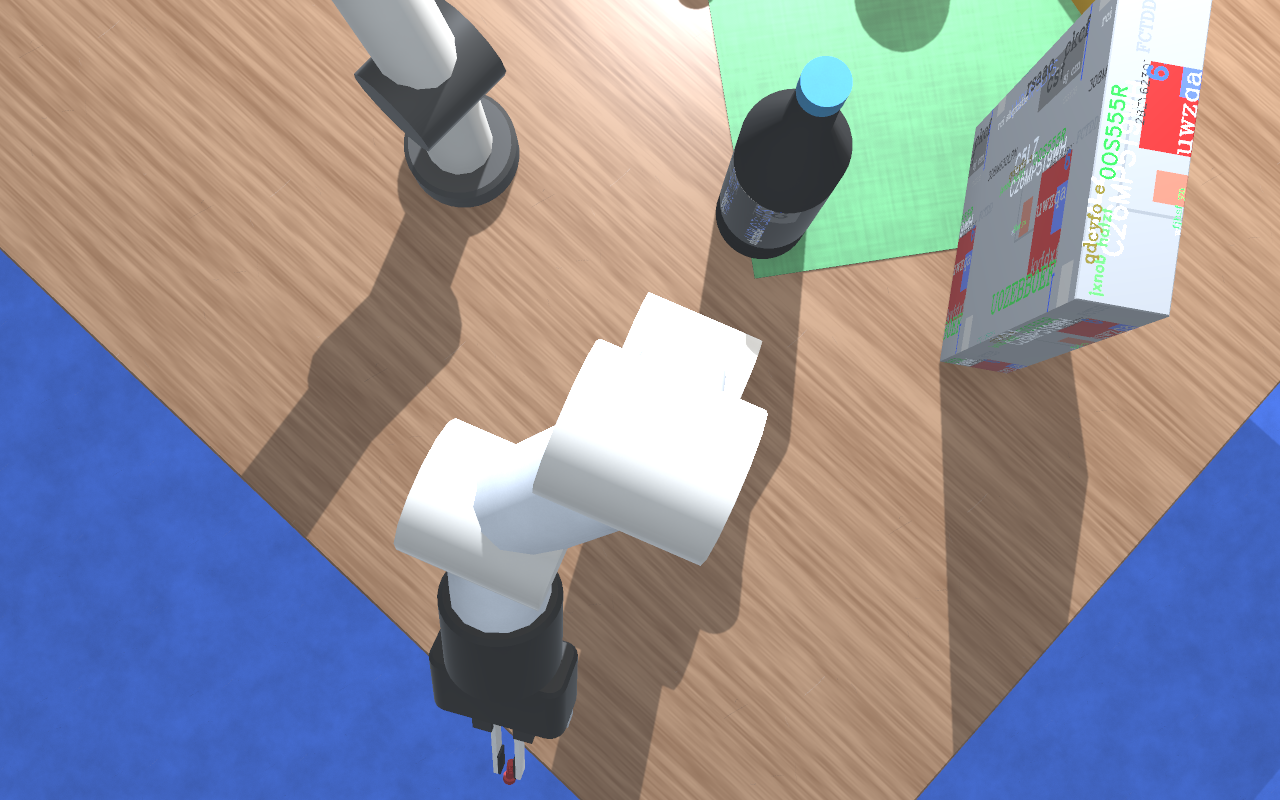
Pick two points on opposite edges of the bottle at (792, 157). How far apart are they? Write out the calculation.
Physical span ≈ 7.4 cm
Edge pixels: (737, 139), (843, 174)
Apparent span = √((843 − 737)² + (174 − 139)²) = 112 px
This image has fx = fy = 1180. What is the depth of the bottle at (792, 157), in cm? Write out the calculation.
Distance = focal length × physical span ÷ apparent span = 1180 × 7.4 ÷ 112 = 78.0 cm
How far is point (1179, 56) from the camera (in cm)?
69.3
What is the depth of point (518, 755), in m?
0.81
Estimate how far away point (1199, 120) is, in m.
0.99
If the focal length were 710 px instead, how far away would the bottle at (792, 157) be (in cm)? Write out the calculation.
Distance = focal length × physical span ÷ apparent span = 710 × 7.4 ÷ 112 = 46.9 cm
